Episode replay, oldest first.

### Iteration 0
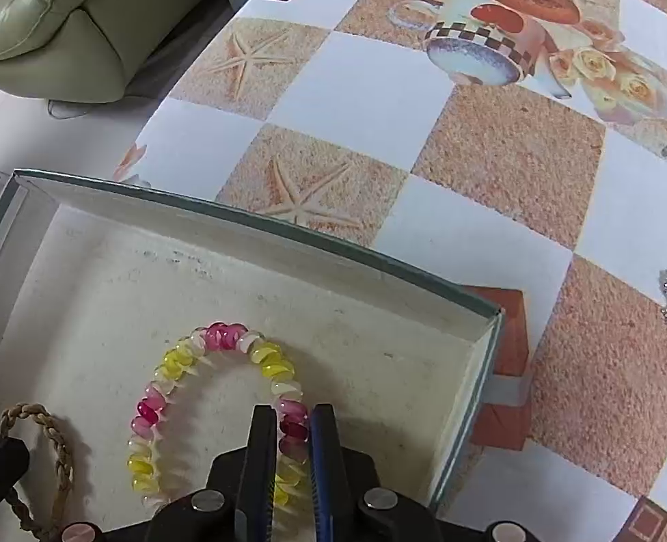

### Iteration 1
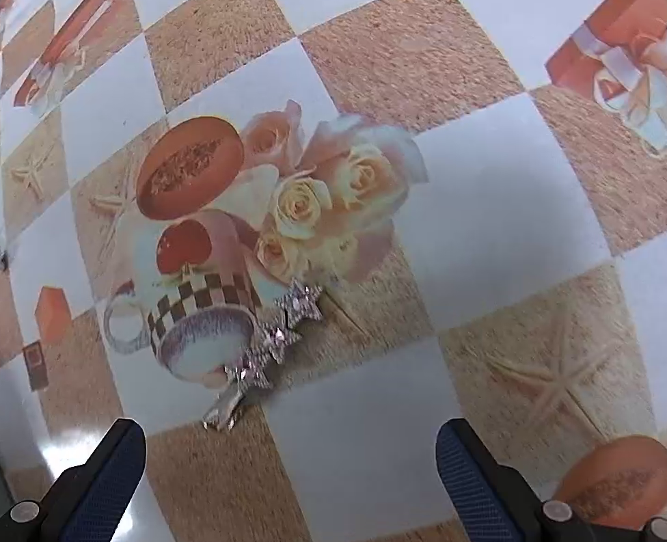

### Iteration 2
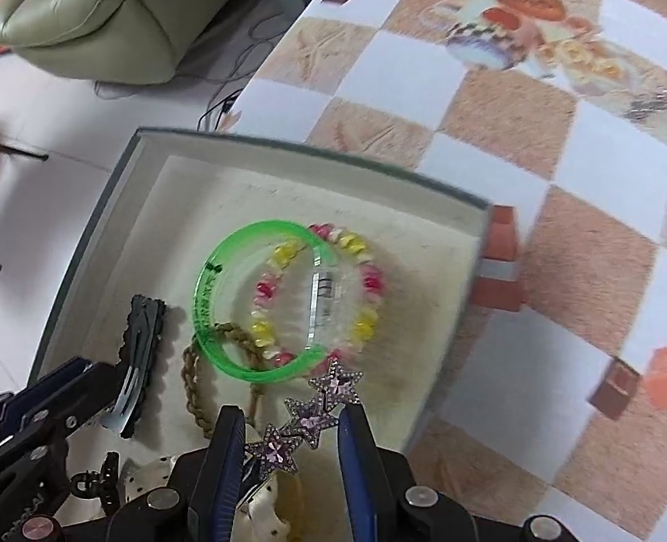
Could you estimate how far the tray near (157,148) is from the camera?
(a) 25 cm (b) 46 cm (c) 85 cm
(a) 25 cm
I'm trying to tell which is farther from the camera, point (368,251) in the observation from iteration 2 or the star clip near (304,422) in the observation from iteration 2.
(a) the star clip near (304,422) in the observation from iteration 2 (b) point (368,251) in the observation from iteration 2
(b) point (368,251) in the observation from iteration 2
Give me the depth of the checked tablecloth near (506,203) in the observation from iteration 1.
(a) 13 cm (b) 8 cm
(a) 13 cm
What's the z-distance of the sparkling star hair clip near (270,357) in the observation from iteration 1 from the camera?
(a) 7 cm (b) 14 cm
(b) 14 cm
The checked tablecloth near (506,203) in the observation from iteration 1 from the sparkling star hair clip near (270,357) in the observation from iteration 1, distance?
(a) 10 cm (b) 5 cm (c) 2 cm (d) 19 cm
(a) 10 cm
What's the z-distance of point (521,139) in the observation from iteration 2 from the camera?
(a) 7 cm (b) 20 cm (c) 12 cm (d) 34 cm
(b) 20 cm
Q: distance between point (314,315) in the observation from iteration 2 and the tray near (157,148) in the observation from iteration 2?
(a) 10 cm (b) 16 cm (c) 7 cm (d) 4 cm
(b) 16 cm
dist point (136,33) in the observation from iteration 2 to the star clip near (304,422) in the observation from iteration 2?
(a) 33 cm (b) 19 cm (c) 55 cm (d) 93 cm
(d) 93 cm
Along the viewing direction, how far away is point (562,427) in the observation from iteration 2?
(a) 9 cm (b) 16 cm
(b) 16 cm
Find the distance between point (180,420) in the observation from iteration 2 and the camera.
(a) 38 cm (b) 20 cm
(b) 20 cm
